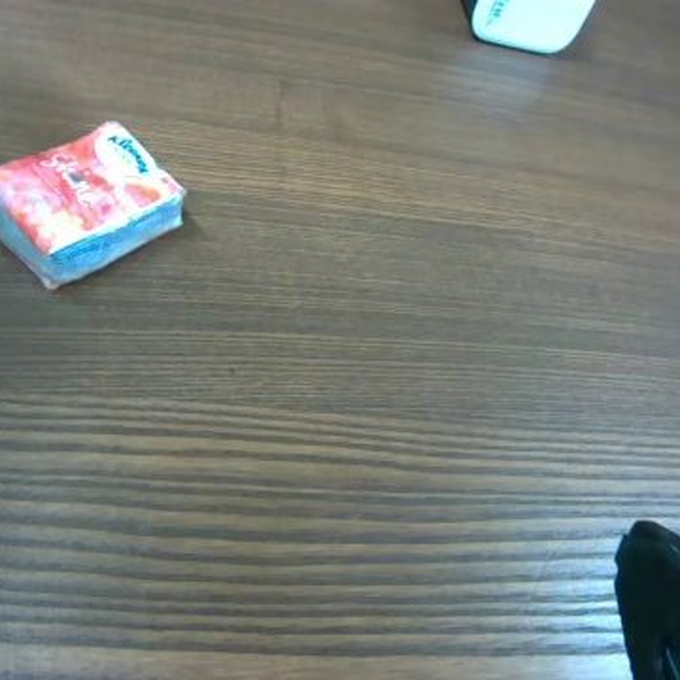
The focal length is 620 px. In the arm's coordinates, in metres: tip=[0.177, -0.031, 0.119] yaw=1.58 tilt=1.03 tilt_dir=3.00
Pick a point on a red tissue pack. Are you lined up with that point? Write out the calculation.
Red tissue pack: at (80, 199)
Where the gripper would land, going straight down: (203, 643)
Offset right in the image ≈ -0.069 m
Offset up in the image ≈ 0.160 m
Image right, in the arm's axes = (cos(yaw), sin(yaw)) = (cos(1.58), sin(1.58)) = (-0.009, 1.000)
Image up, in the arm's axes = (-sin(yaw), cos(yaw)) = (-1.000, -0.009)
Move = offset right × image right + offset up × image up = -0.069 × (-0.009, 1.000) + 0.160 × (-1.000, -0.009) = (-0.159, -0.070) m
Goal = tip + move = (0.177, -0.031) + (-0.159, -0.070) = (0.018, -0.101) m
Length of the move = √((-0.159)² + (-0.070)²) = 0.174 m
Lined up (within 0.02 m)? 0.174 ≥ 0.02, so no
